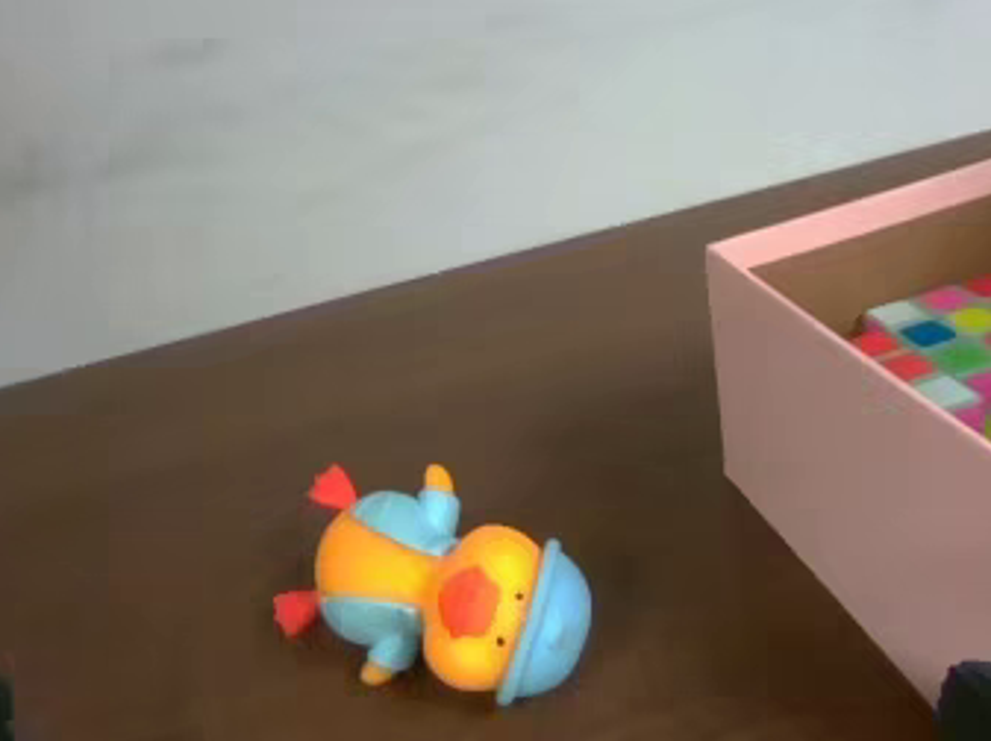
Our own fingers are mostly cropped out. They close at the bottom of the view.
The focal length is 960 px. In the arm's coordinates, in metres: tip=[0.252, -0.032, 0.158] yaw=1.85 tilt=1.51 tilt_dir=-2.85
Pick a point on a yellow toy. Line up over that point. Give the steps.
Yellow toy: at (474, 598)
Going straight down, the gripper lands: below the picture
Error right in the picture ≈ -0.028 m
Error up in the picture ≈ 0.155 m
Picture right, in the arm's axes = (cos(yaw), sin(yaw)) = (cos(1.85), sin(1.85)) = (-0.276, 0.961)
Picture up, in the arm's axes = (-sin(yaw), cos(yaw)) = (-0.961, -0.276)
Move = error right × picture right + error up × picture up = -0.028 × (-0.276, 0.961) + 0.155 × (-0.961, -0.276) = (-0.141, -0.070) m
Target = tip + move = (0.252, -0.032) + (-0.141, -0.070) = (0.111, -0.102) m
Length of the move = √((-0.141)² + (-0.070)²) = 0.157 m
Already lined up (within 0.02 m)? 0.157 ≥ 0.02, so no
